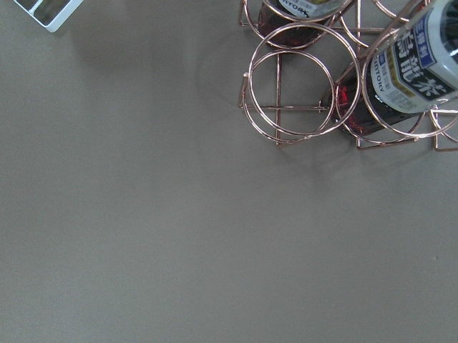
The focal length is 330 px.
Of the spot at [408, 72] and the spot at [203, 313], the spot at [203, 313] is lower.
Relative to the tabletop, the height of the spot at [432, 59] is 0.177 metres.
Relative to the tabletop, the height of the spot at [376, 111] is 0.105 metres.
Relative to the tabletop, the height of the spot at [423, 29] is 0.176 metres.
